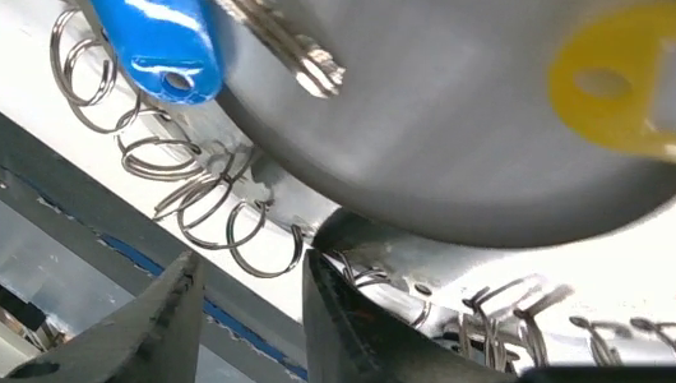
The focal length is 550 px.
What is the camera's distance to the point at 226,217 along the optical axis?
0.168 metres

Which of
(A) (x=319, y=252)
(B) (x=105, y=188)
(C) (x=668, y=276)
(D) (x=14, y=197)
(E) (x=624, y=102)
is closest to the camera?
(E) (x=624, y=102)

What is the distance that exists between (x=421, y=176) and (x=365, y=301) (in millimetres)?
28

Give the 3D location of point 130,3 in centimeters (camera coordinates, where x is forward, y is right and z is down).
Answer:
(9.0, -3.5, -3.2)

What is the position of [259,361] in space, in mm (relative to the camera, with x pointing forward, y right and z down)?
(274, -40, 86)

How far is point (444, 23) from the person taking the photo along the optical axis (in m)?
0.086

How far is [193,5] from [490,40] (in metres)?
0.048

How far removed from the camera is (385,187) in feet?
0.396

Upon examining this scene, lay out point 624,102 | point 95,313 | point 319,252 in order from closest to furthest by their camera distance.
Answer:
1. point 624,102
2. point 319,252
3. point 95,313

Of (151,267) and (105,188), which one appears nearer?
(105,188)

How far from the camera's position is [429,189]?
116 millimetres

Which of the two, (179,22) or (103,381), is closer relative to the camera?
(103,381)

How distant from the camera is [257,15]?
9.3cm

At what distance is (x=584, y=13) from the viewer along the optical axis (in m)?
0.077

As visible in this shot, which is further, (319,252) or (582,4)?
(319,252)

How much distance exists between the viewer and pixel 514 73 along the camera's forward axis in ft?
0.290

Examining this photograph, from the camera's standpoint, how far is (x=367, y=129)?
0.360 feet

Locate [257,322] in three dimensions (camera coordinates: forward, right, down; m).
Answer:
(0.234, -0.035, 0.056)

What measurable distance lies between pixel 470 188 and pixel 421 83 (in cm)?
2.6

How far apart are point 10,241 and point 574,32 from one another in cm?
41.1

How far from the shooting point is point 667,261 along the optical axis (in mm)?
107

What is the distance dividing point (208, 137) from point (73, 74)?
0.136ft

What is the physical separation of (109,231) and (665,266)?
0.209 metres
